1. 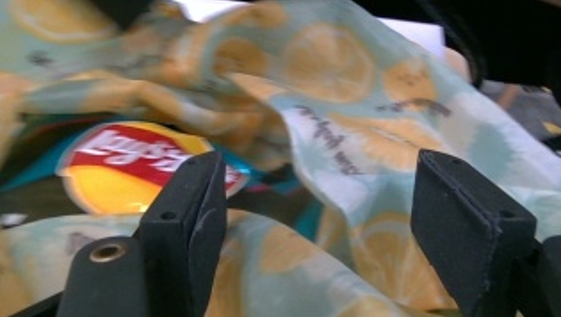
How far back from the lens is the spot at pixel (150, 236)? ~0.068m
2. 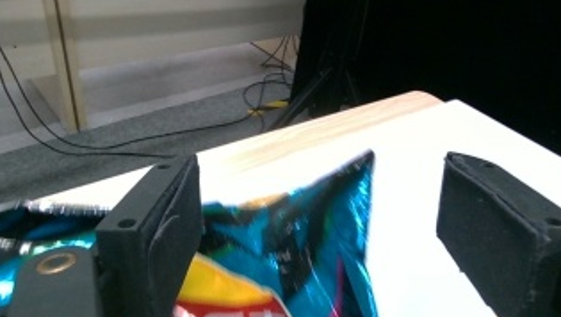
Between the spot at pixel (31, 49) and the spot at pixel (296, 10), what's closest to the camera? the spot at pixel (31, 49)
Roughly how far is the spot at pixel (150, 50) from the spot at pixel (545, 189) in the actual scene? ~1.361m
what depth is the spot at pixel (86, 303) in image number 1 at ~0.053m
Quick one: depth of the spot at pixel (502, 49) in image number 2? ~1.235m
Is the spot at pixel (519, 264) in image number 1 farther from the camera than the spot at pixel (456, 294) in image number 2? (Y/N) N
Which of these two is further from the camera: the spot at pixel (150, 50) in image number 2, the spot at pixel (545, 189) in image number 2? the spot at pixel (150, 50) in image number 2
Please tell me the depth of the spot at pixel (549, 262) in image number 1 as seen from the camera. ~0.060m
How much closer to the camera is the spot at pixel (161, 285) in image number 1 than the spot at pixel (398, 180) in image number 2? 0.343m
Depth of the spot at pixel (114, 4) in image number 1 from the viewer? ~0.101m
